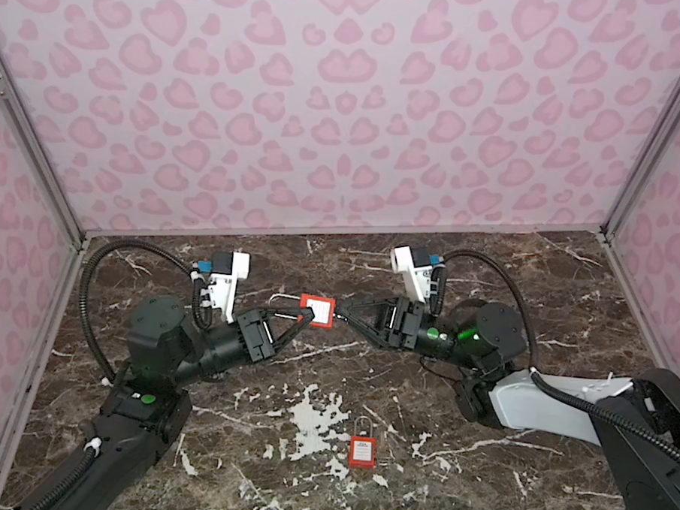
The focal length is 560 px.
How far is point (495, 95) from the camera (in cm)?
102.3
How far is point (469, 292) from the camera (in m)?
1.122
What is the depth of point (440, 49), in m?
0.961
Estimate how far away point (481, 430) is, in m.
0.937
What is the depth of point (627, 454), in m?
0.494
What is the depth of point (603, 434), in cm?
51.3
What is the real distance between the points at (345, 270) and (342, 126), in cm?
28.8
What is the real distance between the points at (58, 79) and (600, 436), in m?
0.989
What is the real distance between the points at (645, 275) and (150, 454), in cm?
105.2
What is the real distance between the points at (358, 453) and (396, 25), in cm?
70.3
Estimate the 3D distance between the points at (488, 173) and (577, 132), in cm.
17.8
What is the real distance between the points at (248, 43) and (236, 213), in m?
0.384
